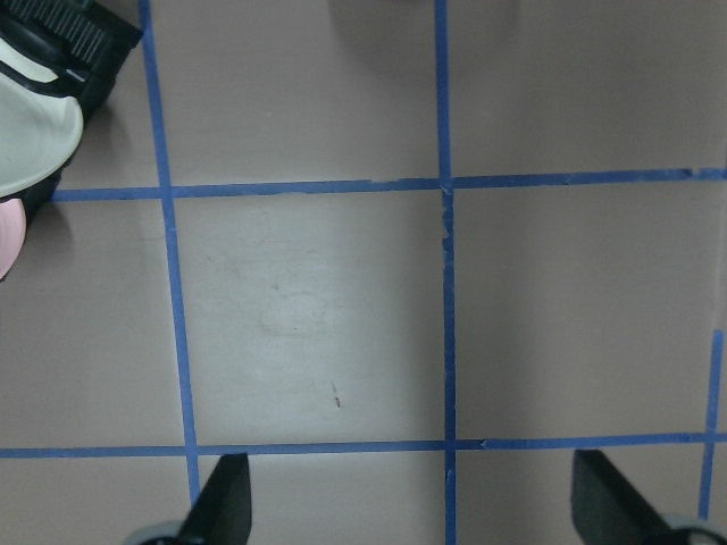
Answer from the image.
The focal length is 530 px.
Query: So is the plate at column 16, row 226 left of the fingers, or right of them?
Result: left
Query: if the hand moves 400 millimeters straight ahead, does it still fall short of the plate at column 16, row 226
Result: no
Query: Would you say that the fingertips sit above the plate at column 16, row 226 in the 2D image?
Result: no
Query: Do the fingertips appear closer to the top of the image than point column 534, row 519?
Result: yes
